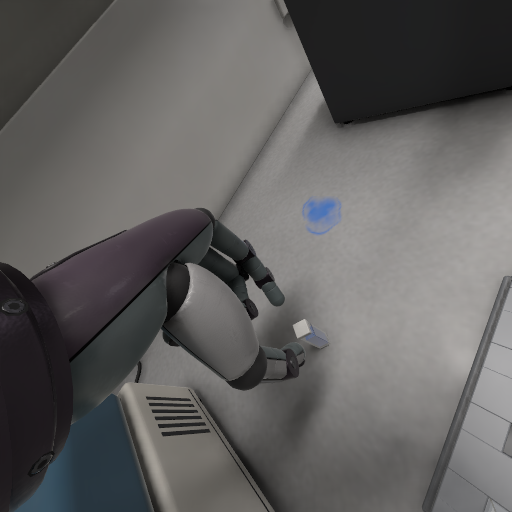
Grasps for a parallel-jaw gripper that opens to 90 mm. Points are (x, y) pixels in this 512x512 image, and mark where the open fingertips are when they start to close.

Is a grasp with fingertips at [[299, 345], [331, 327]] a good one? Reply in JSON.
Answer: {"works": true}

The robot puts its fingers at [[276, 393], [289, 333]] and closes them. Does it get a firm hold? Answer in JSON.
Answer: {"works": false, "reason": "misses"}

